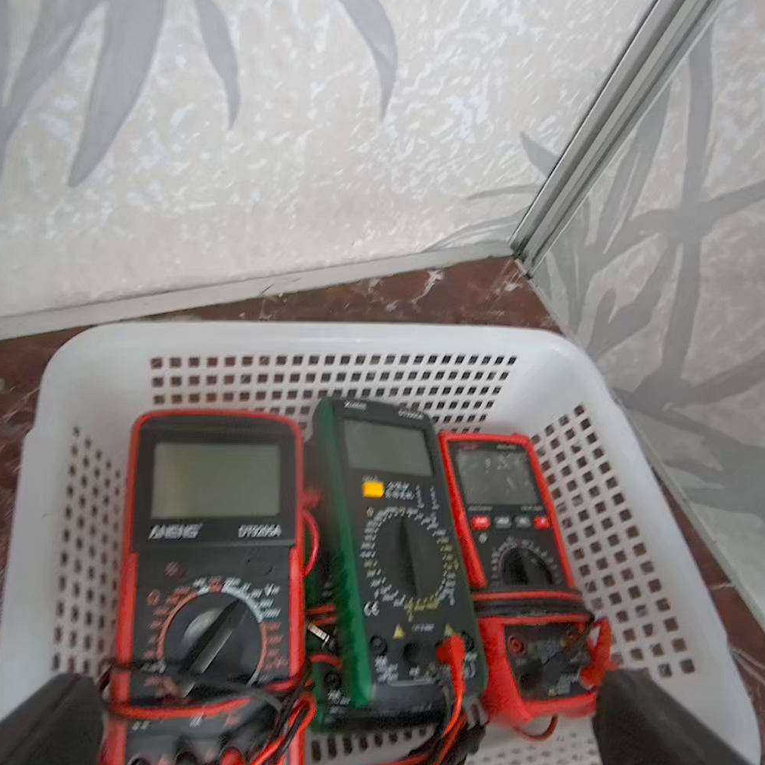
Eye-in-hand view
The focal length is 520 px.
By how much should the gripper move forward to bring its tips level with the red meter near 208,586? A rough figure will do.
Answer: About 5in.
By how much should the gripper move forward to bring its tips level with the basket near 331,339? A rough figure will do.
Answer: About 10in.
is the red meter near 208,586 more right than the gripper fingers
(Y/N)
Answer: N.
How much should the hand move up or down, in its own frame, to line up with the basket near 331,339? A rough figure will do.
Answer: Down by 1in.
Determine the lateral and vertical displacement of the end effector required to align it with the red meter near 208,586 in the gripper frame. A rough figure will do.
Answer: Left by 3in and down by 4in.
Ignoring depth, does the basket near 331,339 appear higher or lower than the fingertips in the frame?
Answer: Higher.
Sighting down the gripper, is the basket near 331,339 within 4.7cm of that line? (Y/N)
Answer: Y.
